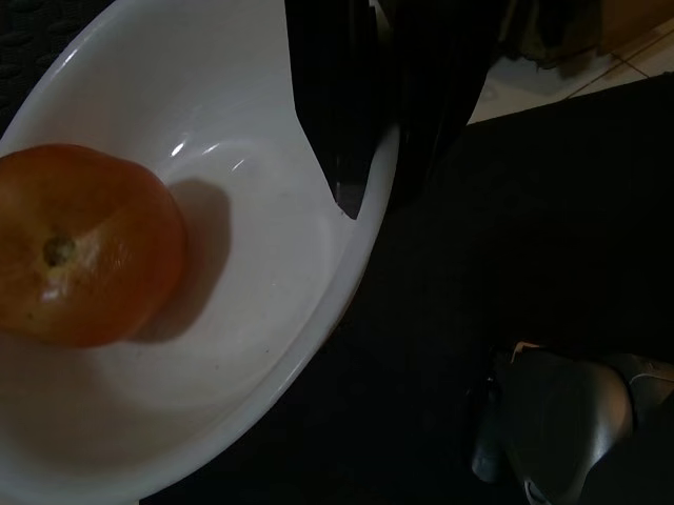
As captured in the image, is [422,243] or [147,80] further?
[422,243]

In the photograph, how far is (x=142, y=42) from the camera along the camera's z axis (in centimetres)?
15.8

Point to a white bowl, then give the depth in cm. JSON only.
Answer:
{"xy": [211, 369], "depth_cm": 12.9}

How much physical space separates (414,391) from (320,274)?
1.354 ft

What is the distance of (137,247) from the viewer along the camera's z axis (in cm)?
13.3

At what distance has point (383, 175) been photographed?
0.074 metres

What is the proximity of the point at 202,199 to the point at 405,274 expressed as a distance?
40.6cm

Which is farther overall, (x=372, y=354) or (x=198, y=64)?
(x=372, y=354)

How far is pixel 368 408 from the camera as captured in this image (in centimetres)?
49.4

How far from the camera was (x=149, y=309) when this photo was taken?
0.142 meters

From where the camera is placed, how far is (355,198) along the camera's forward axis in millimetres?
83

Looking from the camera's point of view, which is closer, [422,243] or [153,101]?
[153,101]

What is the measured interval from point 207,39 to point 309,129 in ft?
0.358

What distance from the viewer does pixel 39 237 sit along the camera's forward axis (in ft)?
0.385

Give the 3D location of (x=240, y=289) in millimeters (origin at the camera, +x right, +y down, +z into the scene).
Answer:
(-34, 10, 147)

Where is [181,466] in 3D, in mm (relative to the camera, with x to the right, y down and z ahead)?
(-30, 39, 81)

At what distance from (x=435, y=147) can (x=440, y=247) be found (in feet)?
1.534

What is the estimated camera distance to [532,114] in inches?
22.08
